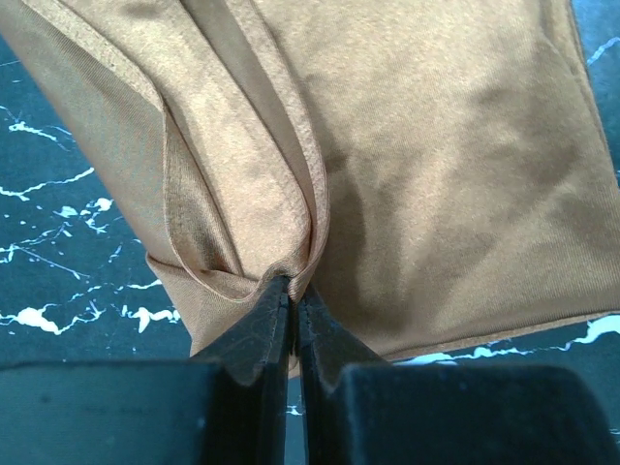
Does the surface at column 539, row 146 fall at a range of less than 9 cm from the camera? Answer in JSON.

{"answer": false}

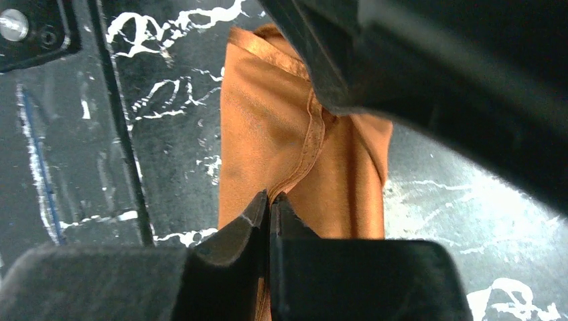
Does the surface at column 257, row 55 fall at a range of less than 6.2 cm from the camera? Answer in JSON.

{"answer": false}

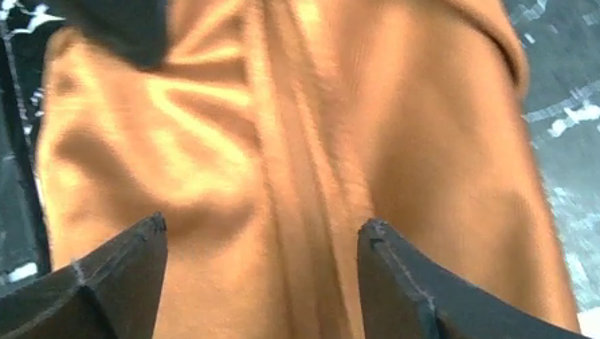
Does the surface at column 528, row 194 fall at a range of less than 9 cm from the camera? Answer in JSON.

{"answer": false}

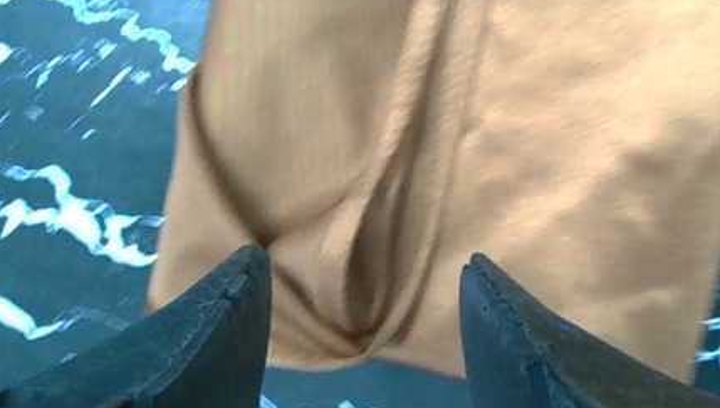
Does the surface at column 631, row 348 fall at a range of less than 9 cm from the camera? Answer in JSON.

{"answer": false}

